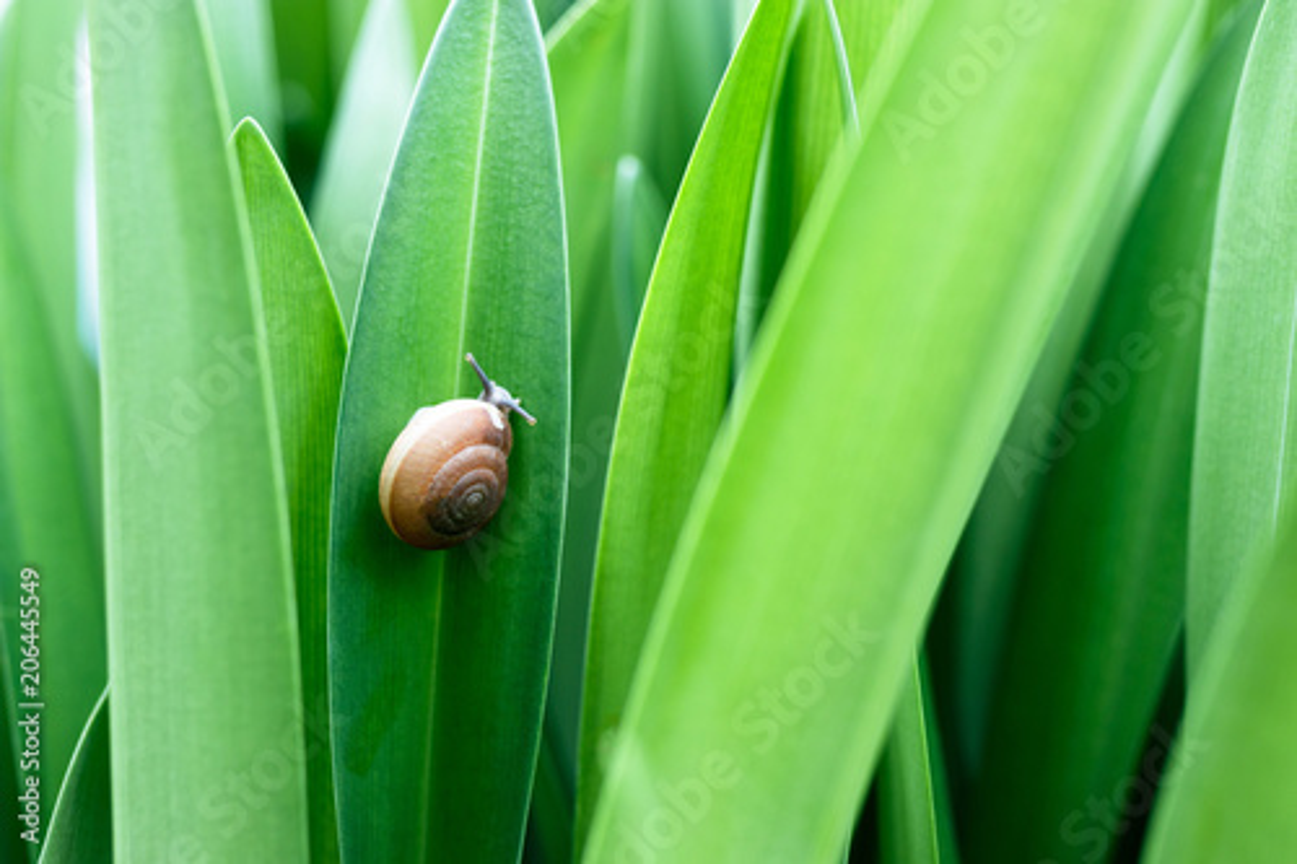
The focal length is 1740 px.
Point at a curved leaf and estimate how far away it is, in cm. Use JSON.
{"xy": [1127, 520], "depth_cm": 23.8}
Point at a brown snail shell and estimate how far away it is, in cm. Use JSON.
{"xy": [450, 470], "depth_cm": 20.8}
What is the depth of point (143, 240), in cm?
17.4
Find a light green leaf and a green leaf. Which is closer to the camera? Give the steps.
Light green leaf: at (634, 240), depth ≈ 24.4 cm
Green leaf: at (914, 782), depth ≈ 19.4 cm
Depths: 19.4 < 24.4
Answer: green leaf
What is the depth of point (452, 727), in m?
0.218
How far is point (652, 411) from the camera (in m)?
0.210
